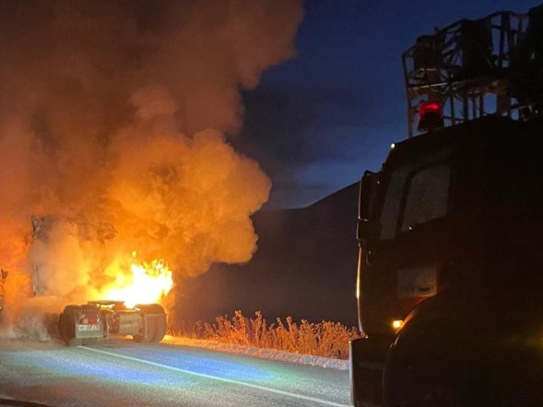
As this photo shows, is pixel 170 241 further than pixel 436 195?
Yes

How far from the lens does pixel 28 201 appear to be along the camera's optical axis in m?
25.3

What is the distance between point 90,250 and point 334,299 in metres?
26.9

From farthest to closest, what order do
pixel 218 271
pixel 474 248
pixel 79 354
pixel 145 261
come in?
pixel 218 271
pixel 145 261
pixel 79 354
pixel 474 248

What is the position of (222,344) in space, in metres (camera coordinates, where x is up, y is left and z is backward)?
(-3.08, 1.08, -18.45)

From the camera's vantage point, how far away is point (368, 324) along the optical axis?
7783 mm

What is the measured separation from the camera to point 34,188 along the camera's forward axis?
25.3 metres

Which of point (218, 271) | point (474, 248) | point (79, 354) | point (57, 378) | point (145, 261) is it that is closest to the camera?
point (474, 248)

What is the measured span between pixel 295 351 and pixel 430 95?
929 cm

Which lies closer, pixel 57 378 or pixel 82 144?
pixel 57 378

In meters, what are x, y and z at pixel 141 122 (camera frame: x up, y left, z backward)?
(2.42, 3.86, -24.70)

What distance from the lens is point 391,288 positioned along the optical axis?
7.56m

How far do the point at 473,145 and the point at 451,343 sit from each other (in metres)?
1.61

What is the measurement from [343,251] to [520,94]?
59950 millimetres

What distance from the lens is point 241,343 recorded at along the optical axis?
62.9 ft

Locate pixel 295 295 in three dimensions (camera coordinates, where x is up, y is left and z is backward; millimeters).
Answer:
(-5757, -1463, -53564)

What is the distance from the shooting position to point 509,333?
6.38m

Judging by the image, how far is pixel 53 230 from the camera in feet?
78.3

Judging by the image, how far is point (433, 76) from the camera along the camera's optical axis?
9.43 metres

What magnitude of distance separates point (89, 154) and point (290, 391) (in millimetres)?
15860

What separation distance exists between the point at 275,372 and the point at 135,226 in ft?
36.6

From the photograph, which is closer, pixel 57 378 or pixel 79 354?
pixel 57 378

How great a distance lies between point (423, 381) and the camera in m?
6.75
